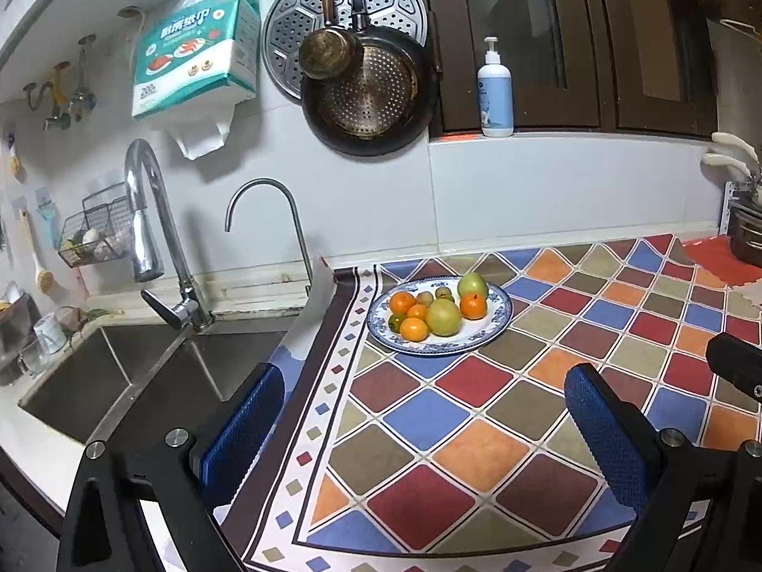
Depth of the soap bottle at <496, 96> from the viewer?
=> 53.6 centimeters
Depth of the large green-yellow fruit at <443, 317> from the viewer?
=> 45.1 centimeters
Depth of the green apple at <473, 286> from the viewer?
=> 51.8 centimeters
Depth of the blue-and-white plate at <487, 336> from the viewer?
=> 44.1 centimeters
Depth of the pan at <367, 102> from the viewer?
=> 49.0 centimeters
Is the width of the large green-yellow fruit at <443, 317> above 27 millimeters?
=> Yes
